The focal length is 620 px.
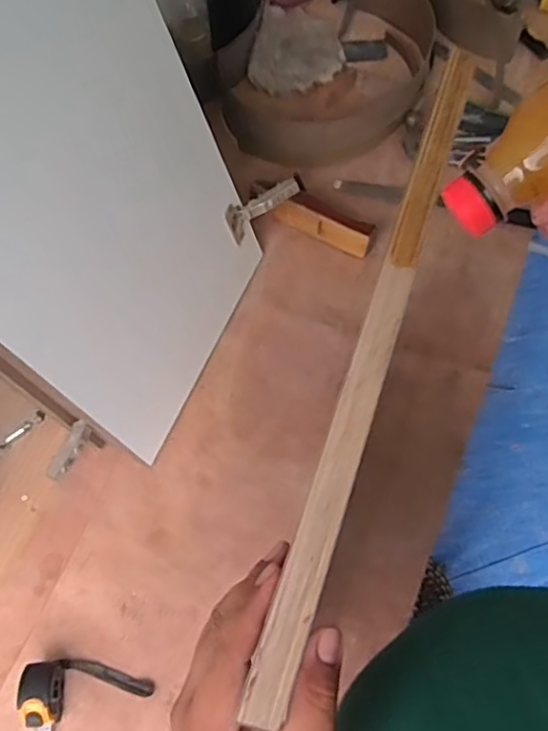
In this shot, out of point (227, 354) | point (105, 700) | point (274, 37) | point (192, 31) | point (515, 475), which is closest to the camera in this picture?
point (105, 700)

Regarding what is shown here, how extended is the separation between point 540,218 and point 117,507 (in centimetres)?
60.8

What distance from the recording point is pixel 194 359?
831mm

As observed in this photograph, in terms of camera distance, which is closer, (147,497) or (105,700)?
(105,700)

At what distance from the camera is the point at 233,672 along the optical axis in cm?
29.1

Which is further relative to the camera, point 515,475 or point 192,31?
point 515,475

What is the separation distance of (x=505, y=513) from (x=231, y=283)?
0.867 meters

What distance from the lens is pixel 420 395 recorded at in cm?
82.5

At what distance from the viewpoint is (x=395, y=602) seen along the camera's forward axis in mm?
713

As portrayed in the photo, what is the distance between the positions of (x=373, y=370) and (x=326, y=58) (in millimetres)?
877

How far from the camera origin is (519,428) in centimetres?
141.8

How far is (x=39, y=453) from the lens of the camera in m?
0.804

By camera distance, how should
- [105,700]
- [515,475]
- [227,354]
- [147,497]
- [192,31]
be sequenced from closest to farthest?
1. [105,700]
2. [147,497]
3. [227,354]
4. [192,31]
5. [515,475]

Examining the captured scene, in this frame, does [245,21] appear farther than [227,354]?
Yes

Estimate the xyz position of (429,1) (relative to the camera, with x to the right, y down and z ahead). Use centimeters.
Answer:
(25.5, -59.6, 102.3)

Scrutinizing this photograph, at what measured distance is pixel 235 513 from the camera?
2.487ft

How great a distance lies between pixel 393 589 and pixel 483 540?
27.58 inches

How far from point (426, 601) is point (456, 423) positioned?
584 mm

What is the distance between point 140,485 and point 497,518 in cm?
88.4

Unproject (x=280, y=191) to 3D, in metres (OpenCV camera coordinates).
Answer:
(0.008, -0.225, 0.809)

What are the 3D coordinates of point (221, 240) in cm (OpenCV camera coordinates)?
(-6.8, -16.0, 80.1)

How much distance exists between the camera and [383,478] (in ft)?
2.484

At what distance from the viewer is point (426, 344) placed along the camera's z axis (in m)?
0.850
